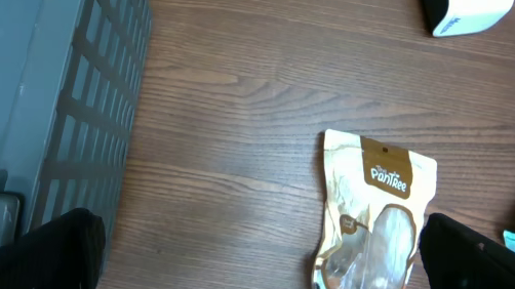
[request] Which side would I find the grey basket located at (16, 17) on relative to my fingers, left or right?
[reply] Left
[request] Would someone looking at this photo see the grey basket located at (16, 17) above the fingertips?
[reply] Yes
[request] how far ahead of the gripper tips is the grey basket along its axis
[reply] 32.9 centimetres
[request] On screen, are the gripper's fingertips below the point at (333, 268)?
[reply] No
